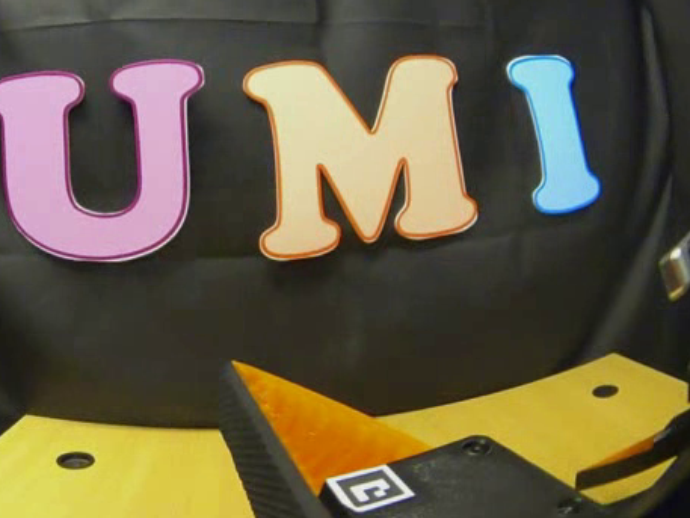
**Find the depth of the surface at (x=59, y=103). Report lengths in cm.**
Somewhere near 56.4 cm.

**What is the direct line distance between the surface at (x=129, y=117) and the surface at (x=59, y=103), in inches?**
They're about 4.2 in apart.

